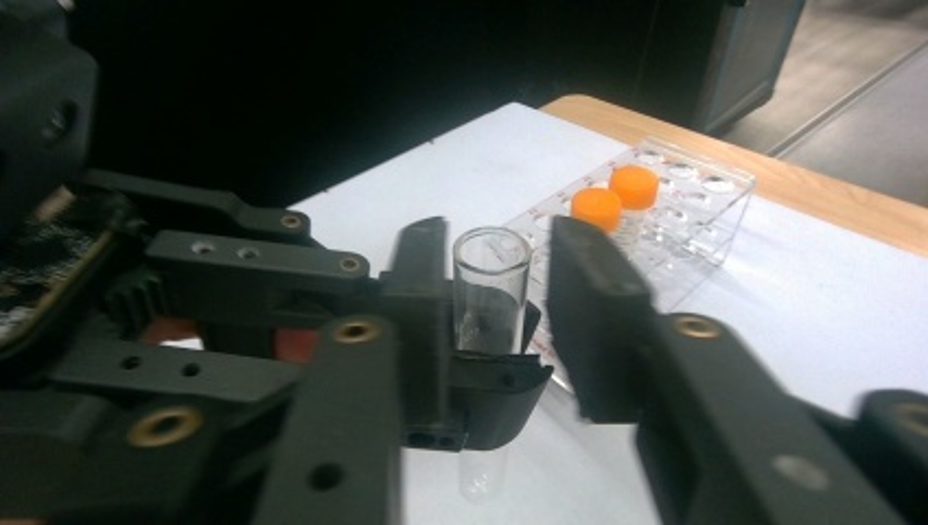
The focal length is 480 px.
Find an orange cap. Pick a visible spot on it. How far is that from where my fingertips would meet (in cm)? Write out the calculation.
Where the fingertips would meet: pixel (501, 290), depth ≈ 11.2 cm
Orange cap: pixel (633, 182), depth ≈ 20.7 cm
Forward = object depth - fingertip depth = 20.7 - 11.2 = 9.5 cm
Right of the fingertips ≈ 6.5 cm
Down from the fingertips ≈ -4.1 cm
Straight-line distance = √(forward² + right² + down²) = √(9.5² + 6.5² + (-4.1)²) = 12.2 cm
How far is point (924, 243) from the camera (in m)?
0.359
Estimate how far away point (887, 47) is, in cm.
229.7
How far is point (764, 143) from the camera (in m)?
1.732
